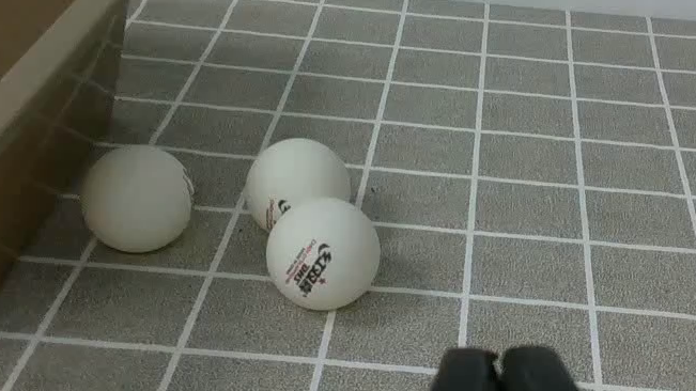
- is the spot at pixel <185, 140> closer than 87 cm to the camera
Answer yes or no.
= Yes.
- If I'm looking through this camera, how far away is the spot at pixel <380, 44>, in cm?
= 51.4
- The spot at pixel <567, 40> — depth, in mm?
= 520
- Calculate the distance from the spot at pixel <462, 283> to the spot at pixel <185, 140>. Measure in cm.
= 15.4
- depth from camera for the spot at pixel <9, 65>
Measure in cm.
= 45.4
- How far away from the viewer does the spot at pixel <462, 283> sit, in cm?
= 36.1
